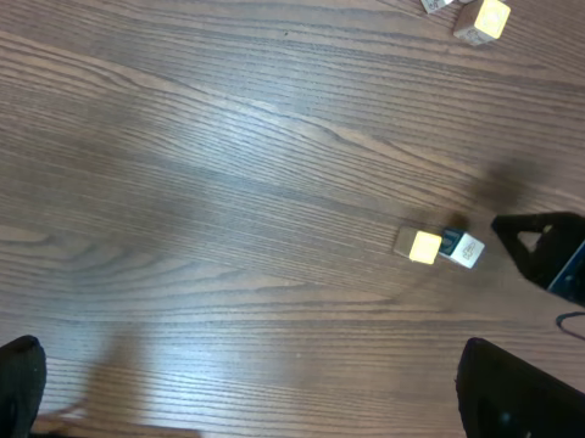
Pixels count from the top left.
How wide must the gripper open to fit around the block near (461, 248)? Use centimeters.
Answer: The real width of the block near (461, 248) is roughly 3.1 cm.
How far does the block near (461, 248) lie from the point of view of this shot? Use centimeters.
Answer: From the viewpoint of this photo, the block near (461, 248) is 41.2 cm away.
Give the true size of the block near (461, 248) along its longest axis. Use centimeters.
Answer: A ruler laid along the block near (461, 248) would read about 4.4 cm.
